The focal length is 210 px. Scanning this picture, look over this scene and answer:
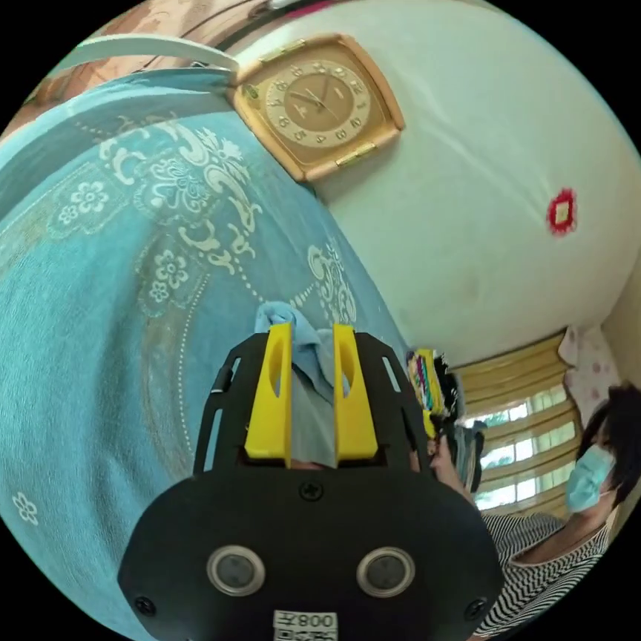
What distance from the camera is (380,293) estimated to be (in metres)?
1.153

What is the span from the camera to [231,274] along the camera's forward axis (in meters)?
0.262

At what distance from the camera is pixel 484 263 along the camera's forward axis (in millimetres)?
915

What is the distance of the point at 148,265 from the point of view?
0.523 ft

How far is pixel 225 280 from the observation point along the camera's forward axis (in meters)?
0.249

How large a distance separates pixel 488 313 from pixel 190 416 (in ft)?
5.713

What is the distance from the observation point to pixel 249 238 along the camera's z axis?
31.6cm

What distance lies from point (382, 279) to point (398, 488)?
3.625ft

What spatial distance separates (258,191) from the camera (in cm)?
37.5

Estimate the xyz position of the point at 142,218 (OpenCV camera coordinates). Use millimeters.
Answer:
(-188, -113, 156)

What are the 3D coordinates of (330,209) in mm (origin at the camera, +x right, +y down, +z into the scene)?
(43, -446, 772)

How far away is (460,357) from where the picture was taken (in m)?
1.810

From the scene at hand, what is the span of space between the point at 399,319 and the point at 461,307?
44.1 cm

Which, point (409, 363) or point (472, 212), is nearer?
point (472, 212)

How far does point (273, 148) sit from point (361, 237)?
0.526 metres

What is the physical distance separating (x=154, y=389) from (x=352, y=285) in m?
0.652

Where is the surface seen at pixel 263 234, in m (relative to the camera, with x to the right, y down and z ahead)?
(-0.102, -0.159, 0.354)

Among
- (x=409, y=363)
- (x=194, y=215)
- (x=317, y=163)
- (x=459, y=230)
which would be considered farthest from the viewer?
(x=409, y=363)

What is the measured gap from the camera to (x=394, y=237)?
2.828 feet

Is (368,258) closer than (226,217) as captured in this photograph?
No

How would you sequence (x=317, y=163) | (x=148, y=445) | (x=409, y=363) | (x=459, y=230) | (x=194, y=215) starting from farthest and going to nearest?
(x=409, y=363)
(x=459, y=230)
(x=317, y=163)
(x=194, y=215)
(x=148, y=445)

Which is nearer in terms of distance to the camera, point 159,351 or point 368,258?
point 159,351

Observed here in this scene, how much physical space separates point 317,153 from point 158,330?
0.663 m
